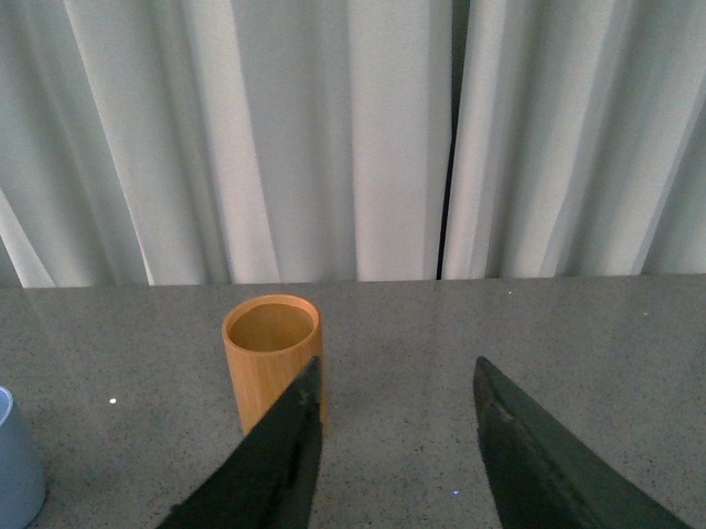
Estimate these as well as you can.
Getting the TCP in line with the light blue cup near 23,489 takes 10.3 in to the left and 9.6 in down.
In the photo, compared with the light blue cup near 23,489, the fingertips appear higher.
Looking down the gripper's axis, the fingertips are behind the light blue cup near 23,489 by 5.1 in.
